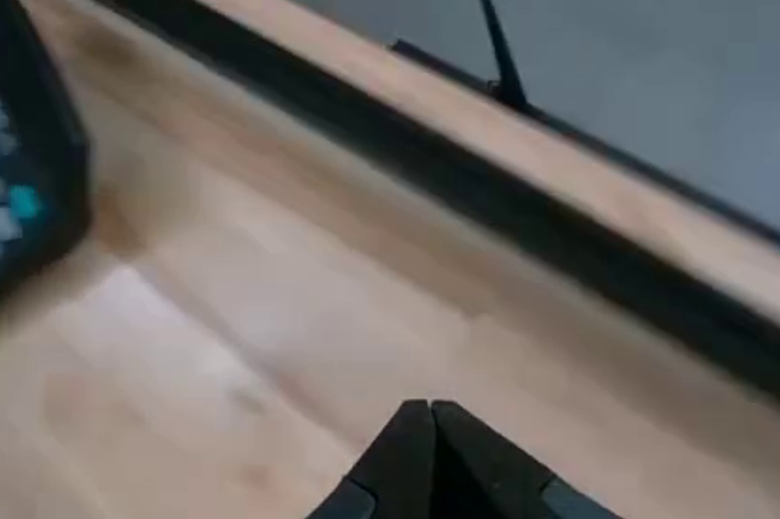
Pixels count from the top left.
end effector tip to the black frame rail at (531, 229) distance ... 0.129 m
